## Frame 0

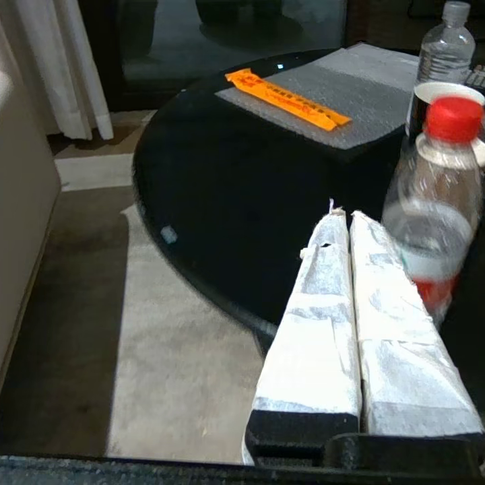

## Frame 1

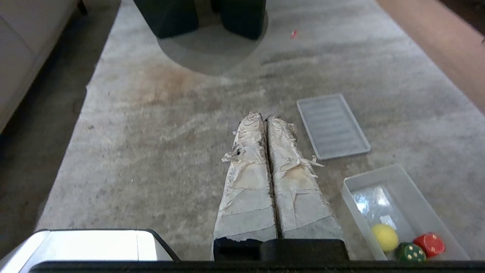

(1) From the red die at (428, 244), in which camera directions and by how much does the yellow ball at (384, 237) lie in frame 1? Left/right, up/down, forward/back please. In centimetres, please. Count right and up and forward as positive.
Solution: -10.1, 1.3, 1.4
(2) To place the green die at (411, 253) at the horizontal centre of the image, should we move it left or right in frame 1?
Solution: left
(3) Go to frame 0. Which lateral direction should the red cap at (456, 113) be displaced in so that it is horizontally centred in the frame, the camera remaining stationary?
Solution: left
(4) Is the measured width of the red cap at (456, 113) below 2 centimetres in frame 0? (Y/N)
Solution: N
